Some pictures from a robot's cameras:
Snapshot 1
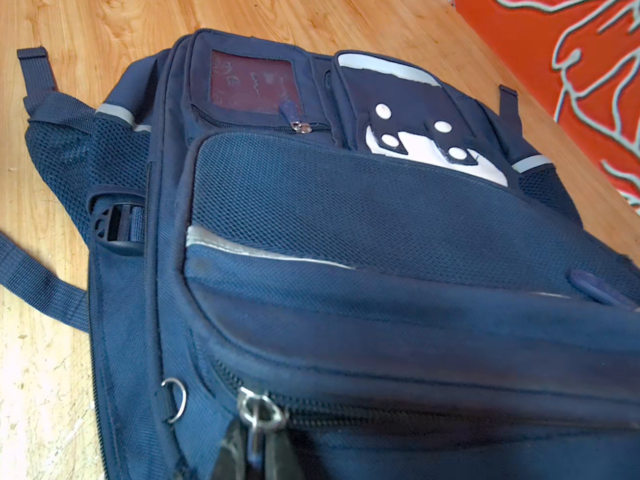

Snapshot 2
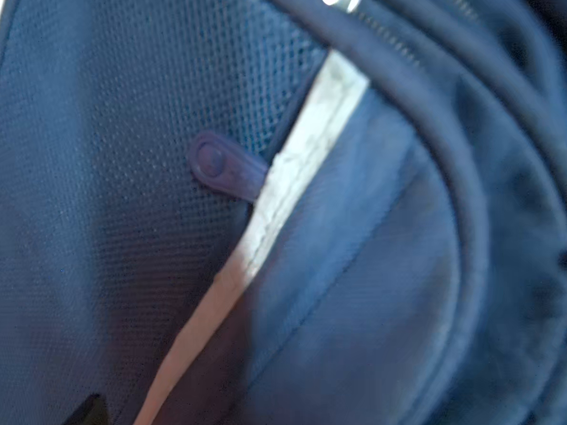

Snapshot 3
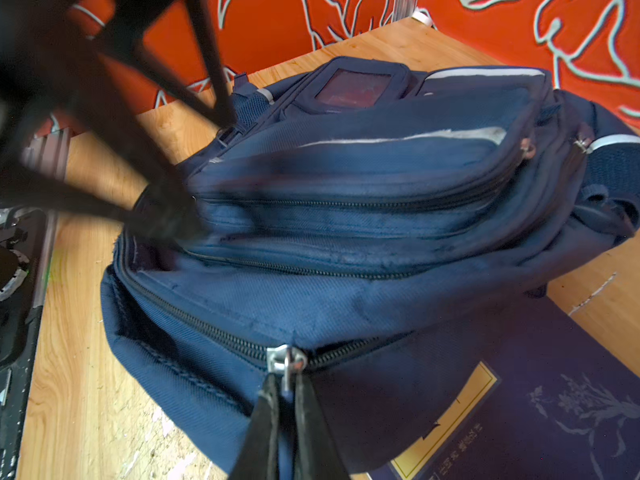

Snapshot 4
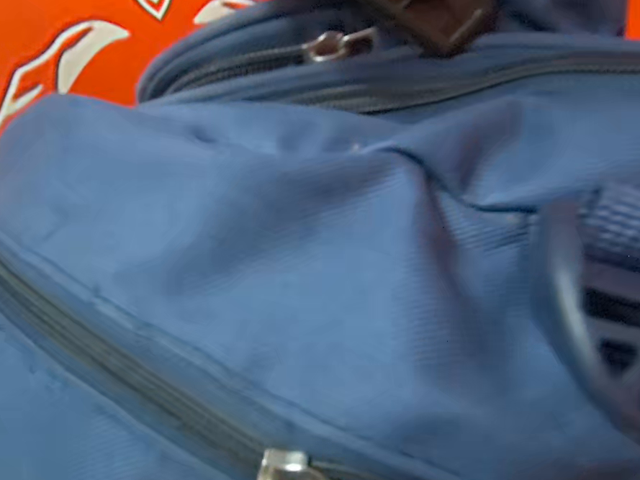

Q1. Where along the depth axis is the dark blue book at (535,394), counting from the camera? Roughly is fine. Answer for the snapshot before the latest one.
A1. 21 centimeters

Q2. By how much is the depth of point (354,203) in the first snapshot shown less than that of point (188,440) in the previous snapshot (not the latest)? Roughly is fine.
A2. 3 centimeters

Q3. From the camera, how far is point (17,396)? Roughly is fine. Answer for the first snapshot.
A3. 17 centimeters

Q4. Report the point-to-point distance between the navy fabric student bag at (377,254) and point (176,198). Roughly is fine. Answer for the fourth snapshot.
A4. 4 centimeters

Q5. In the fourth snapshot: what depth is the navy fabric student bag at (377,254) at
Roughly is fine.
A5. 9 centimeters

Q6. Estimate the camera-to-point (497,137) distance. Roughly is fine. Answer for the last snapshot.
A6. 10 centimeters

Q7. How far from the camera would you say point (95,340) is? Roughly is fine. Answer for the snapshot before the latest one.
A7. 24 centimeters

